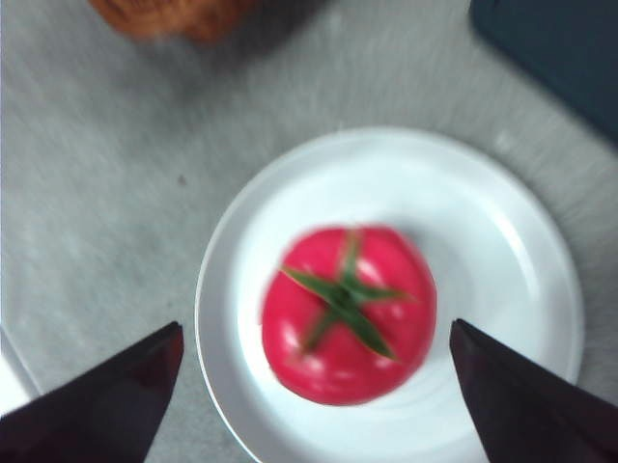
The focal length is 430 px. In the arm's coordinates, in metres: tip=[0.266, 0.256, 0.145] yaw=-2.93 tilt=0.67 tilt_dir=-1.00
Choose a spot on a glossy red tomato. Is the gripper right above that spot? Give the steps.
Glossy red tomato: pixel (348, 313)
Spot straight below the gripper: (352, 336)
Gap right in the image ≈ -0.002 m
Gap up in the image ≈ 0.009 m
Image right, in the arm's axes = (cos(yaw), sin(yaw)) = (cos(-2.93), sin(-2.93)) = (-0.978, -0.210)
Image up, in the arm's axes = (-sin(yaw), cos(yaw)) = (0.210, -0.978)
Move = gap right * image right + gap up * image up = -0.002 * (-0.978, -0.210) + 0.009 * (0.210, -0.978) = (0.004, -0.008) m
New position = tip + move = (0.266, 0.256) + (0.004, -0.008) = (0.270, 0.248) m
Length of the move = sqrt(0.004^2 + (-0.008)^2) = 0.009 m
Lined up (within 0.02 m)? 0.009 < 0.02, so yes
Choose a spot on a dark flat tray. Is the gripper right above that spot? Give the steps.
Dark flat tray: pixel (560, 48)
Spot straight below the gripper: (352, 336)
Gap right in the image ≈ 0.102 m
Gap up in the image ≈ 0.148 m
Image right, in the arm's axes = (cos(yaw), sin(yaw)) = (cos(-2.93), sin(-2.93)) = (-0.978, -0.210)
Image up, in the arm's axes = (-sin(yaw), cos(yaw)) = (0.210, -0.978)
Move = gap right * image right + gap up * image up = 0.102 * (-0.978, -0.210) + 0.148 * (0.210, -0.978) = (-0.069, -0.166) m
New position = tip + move = (0.266, 0.256) + (-0.069, -0.166) = (0.197, 0.090) m
Length of the move = sqrt((-0.069)^2 + (-0.166)^2) = 0.180 m
Lined up (within 0.02 m)? 0.180 >= 0.02, so no
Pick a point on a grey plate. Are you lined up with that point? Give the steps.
Grey plate: pixel (512, 241)
Spot straight below the gripper: (352, 336)
Gap right in the image ≈ 0.069 m
Gap up in the image ≈ 0.046 m
Image right, in the arm's axes = (cos(yaw), sin(yaw)) = (cos(-2.93), sin(-2.93)) = (-0.978, -0.210)
Image up, in the arm's axes = (-sin(yaw), cos(yaw)) = (0.210, -0.978)
Move = gap right * image right + gap up * image up = 0.069 * (-0.978, -0.210) + 0.046 * (0.210, -0.978) = (-0.058, -0.059) m
New position = tip + move = (0.266, 0.256) + (-0.058, -0.059) = (0.208, 0.197) m
Length of the move = sqrt((-0.058)^2 + (-0.059)^2) = 0.083 m
Lined up (within 0.02 m)? 0.083 >= 0.02, so no
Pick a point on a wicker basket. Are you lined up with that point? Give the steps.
Wicker basket: pixel (174, 14)
Spot straight below the gripper: (352, 336)
Gap right in the image ≈ -0.089 m
Gap up in the image ≈ 0.158 m
Image right, in the arm's axes = (cos(yaw), sin(yaw)) = (cos(-2.93), sin(-2.93)) = (-0.978, -0.210)
Image up, in the arm's axes = (-sin(yaw), cos(yaw)) = (0.210, -0.978)
Move = gap right * image right + gap up * image up = -0.089 * (-0.978, -0.210) + 0.158 * (0.210, -0.978) = (0.120, -0.136) m
New position = tip + move = (0.266, 0.256) + (0.120, -0.136) = (0.386, 0.120) m
Length of the move = sqrt(0.120^2 + (-0.136)^2) = 0.181 m
Lined up (within 0.02 m)? 0.181 >= 0.02, so no
